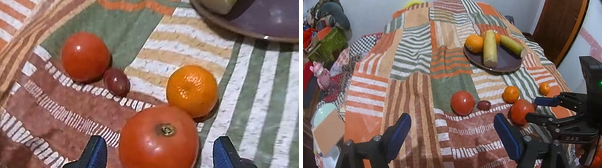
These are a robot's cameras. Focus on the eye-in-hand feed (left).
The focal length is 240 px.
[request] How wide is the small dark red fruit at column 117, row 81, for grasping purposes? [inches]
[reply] My estimate is 1.0 inches.
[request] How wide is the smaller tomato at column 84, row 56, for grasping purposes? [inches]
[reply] My estimate is 1.8 inches.
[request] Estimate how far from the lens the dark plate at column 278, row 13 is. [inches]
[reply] 8.4 inches from the camera.
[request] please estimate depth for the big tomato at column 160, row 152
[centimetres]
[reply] Looks like 12.2 centimetres.
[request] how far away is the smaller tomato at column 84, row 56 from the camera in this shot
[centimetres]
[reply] Around 20.2 centimetres.
